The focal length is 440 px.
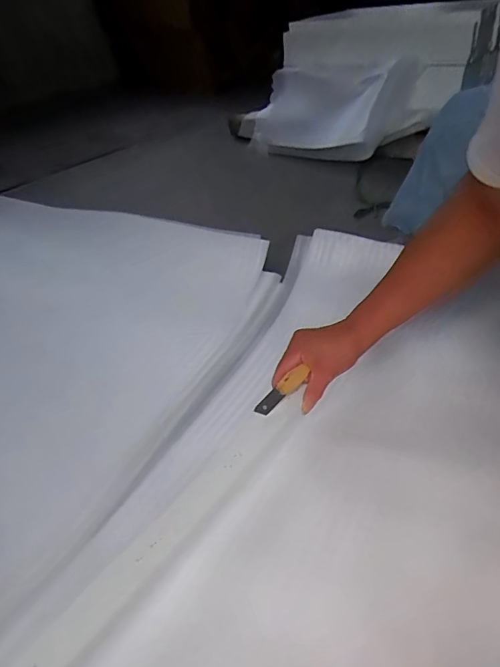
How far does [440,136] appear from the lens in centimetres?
57.2

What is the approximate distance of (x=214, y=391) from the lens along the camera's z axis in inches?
27.54

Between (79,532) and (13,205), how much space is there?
98.8 cm

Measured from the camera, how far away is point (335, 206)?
143.6 centimetres

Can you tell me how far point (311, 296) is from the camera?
2.661 ft

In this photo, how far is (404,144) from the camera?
1.491m

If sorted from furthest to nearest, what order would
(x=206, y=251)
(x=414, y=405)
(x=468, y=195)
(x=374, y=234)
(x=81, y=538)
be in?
(x=206, y=251) → (x=374, y=234) → (x=414, y=405) → (x=81, y=538) → (x=468, y=195)

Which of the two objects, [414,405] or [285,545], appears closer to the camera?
[285,545]

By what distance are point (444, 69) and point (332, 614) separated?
5.486ft

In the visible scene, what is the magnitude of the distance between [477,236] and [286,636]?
0.448 meters

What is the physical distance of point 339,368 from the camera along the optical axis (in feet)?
1.812

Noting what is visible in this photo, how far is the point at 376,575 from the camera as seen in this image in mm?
451

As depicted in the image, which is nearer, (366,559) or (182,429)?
(366,559)

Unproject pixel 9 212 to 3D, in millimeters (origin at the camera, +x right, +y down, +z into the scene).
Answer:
(-640, -321, 1164)

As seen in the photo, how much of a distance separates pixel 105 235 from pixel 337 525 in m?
0.816

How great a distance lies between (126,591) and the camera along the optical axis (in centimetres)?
40.7

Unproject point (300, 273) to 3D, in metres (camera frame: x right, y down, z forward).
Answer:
(0.095, -0.113, 0.827)

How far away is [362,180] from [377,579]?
128.9 centimetres

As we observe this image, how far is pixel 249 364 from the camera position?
740 millimetres

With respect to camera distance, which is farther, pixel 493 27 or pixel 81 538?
pixel 493 27

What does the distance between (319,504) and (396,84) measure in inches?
58.69

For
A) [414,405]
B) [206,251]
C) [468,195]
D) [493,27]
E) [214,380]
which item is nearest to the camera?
[468,195]

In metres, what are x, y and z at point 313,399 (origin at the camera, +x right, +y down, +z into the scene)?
(0.082, 0.085, 0.562)
